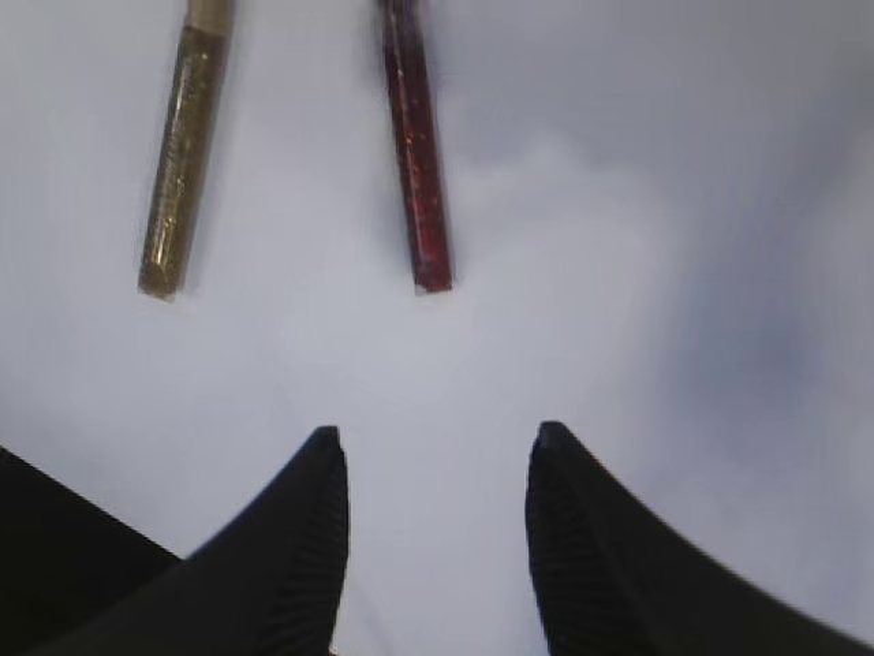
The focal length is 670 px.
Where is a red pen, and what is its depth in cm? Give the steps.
Location: (414, 152)
Opposite edges: (396, 148), (437, 142)
Span in the image = √((437 − 396)² + (148 − 142)²) = 41 px
Real span ≈ 1.4 cm
Distance from the camera = focal length × real span ÷ span in the image = 670 × 1.4 ÷ 41 = 22.9 cm
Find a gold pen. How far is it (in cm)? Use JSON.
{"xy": [186, 152], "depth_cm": 23.8}
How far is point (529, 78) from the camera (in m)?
0.231
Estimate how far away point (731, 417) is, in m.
0.256
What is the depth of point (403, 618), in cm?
29.5
